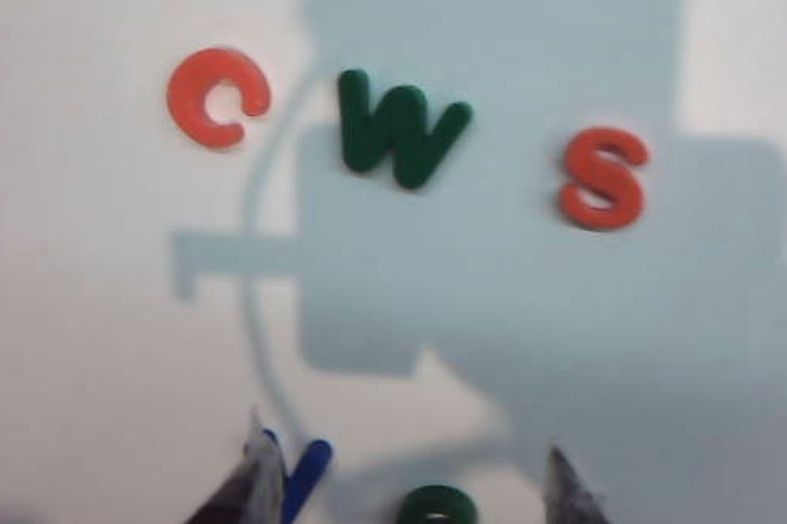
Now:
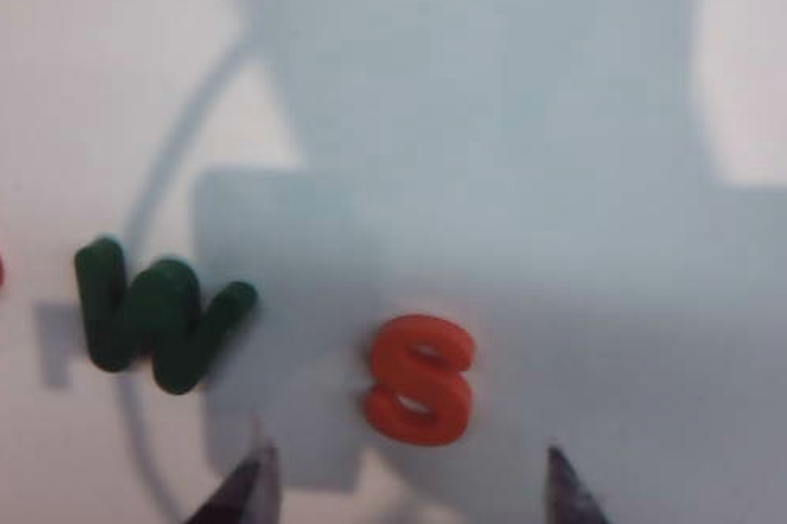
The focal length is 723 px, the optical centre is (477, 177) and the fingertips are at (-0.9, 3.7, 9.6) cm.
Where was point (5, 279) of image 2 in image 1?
[271, 104]
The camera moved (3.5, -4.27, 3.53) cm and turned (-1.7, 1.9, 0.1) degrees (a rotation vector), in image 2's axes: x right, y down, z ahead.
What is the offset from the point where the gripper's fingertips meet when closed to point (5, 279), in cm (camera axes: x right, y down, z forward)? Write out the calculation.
Same point in image 1: (271, 104)
Lens distortion: small
Corrected for the turn = (271, 104) rotated by (1.7, -1.9, -0.1) degrees = (244, 82)
Disparity in x = 244 - 5 = 239 px
Pixels from centre = 244 - 477 = -233 px
Depth = (focal length * move right - pixels from centre * move ahead) / disparity = (723 * 3.5 - (-233) * 3.53) / 239 = (2530.5 - (-822.49)) / 239 = 3352.99 / 239 = 14.0 cm
Right of the camera = (x - centre x) * depth / focal length = (5 - 477) * 14.0 / 723 = -9.1 cm
Down from the camera = (y - centre y) * depth / focal length = (279 - 177) * 14.0 / 723 = 2.0 cm
Offset = (right, down, depth) - fingertips = (-9.1, 2.0, 14.0) - (-0.9, 3.7, 9.6) = (-8.2, -1.7, 4.4) cm
Is that point where the fingertips would close? no
